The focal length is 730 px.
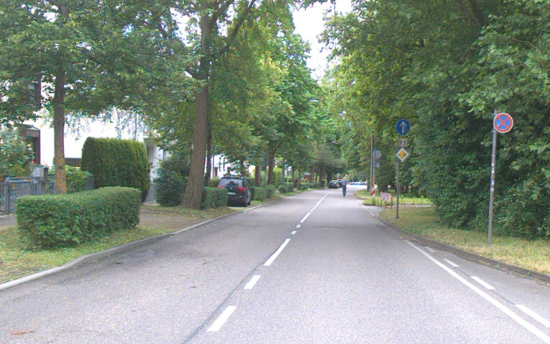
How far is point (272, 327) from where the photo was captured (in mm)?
7950

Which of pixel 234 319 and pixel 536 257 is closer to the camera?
pixel 234 319

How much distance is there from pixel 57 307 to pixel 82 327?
1501mm

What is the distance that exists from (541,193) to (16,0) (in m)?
12.5

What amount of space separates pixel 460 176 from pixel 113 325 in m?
14.5

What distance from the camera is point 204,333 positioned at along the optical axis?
25.0 feet

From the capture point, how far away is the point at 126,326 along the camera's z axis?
315 inches

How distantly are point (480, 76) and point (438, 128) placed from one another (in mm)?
4618

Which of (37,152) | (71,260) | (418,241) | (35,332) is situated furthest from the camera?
(37,152)

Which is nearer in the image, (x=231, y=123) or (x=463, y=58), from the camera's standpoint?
(x=463, y=58)

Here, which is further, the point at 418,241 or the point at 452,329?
the point at 418,241

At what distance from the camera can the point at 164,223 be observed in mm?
25143

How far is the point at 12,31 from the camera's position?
1633 cm

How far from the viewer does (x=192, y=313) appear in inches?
347

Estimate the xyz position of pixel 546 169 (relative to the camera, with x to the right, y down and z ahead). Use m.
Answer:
(6.07, -0.06, 15.90)

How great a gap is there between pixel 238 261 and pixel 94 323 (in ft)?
20.9

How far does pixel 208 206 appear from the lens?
100ft

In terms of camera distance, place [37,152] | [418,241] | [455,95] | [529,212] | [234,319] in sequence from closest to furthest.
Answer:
[234,319]
[529,212]
[418,241]
[455,95]
[37,152]

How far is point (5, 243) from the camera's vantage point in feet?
49.7

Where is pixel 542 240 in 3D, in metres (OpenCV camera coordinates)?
(6.30, 1.53, 16.70)

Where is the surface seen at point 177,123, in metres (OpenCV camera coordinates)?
(-4.65, -2.18, 35.72)

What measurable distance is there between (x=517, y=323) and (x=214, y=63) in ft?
73.2

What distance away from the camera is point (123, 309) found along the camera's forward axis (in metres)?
9.11
